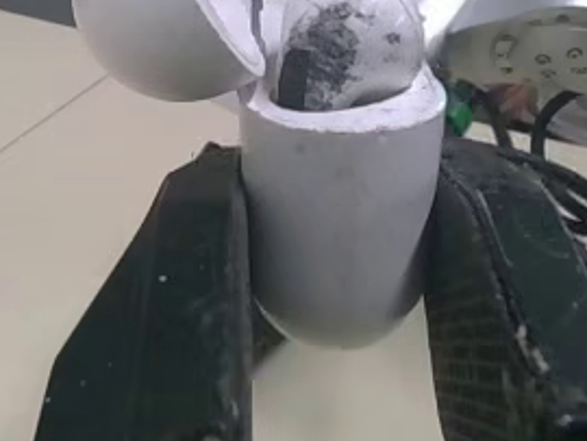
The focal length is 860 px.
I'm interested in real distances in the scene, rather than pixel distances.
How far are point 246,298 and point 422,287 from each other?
24mm

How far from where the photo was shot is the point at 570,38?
0.988 feet

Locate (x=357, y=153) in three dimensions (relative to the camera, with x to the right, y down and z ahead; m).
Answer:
(0.005, -0.006, 0.076)

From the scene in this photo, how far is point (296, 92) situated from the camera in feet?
0.26

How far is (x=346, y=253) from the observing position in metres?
0.08

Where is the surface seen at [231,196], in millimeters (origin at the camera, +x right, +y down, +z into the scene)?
(-6, -2, 79)

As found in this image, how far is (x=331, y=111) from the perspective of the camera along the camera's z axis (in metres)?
0.08

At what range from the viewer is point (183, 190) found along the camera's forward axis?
0.08 m

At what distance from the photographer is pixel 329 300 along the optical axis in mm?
83

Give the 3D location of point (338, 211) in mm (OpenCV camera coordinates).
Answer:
(4, -1, 78)

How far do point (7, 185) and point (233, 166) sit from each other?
0.36 meters

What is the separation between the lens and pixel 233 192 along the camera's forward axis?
0.08m

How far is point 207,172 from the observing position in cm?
8.4

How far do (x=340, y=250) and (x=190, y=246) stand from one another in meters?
0.01

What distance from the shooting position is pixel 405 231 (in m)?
0.08
